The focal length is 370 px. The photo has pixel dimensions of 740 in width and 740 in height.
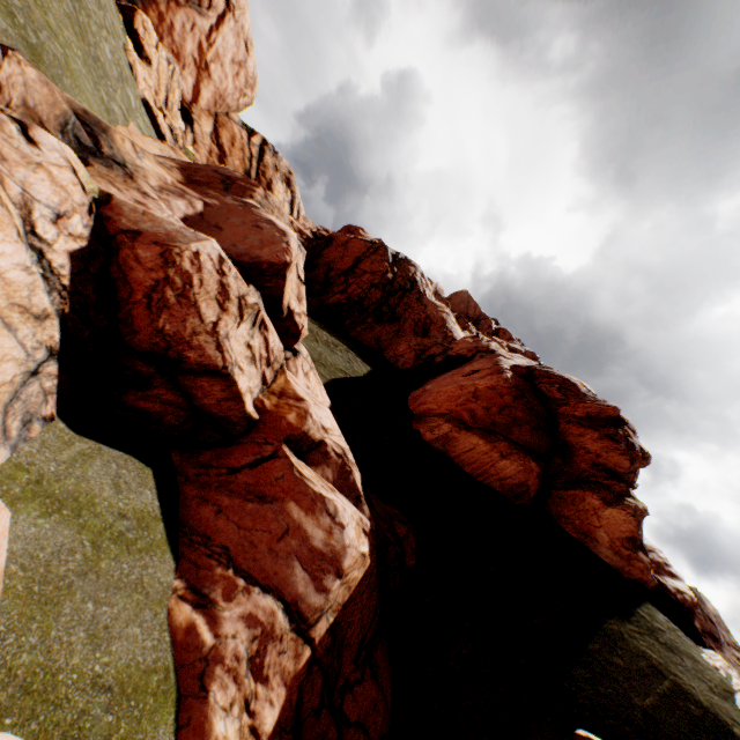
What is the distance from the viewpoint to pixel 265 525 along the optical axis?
970cm

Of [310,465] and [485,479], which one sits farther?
[485,479]

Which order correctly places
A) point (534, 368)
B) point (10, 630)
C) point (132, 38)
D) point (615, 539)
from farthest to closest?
point (132, 38) → point (534, 368) → point (615, 539) → point (10, 630)

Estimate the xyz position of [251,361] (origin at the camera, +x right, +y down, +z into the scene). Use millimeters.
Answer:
(-3781, -277, 11805)

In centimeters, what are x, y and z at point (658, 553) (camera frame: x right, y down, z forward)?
(1500, 953, 1923)

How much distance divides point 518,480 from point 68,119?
22.9m

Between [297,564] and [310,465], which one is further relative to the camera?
[310,465]

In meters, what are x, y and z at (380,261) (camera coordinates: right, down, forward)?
(1.12, -10.98, 37.56)

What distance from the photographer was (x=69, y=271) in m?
7.93

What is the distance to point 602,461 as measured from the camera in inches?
769

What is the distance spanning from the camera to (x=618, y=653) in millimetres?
12758

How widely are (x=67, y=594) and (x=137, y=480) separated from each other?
116 inches

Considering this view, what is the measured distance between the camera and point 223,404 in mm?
10547

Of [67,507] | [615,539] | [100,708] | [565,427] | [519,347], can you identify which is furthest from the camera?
[519,347]

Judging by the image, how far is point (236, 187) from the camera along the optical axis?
16000 millimetres

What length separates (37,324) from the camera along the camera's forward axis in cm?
727

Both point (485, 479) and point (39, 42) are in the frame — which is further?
point (485, 479)

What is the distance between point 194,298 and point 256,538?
6.38 m

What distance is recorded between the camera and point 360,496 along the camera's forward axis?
12.4 metres

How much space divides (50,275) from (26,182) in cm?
191

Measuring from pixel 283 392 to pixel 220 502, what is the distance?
430cm

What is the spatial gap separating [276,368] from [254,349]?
143cm

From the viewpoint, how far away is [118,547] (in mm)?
7488
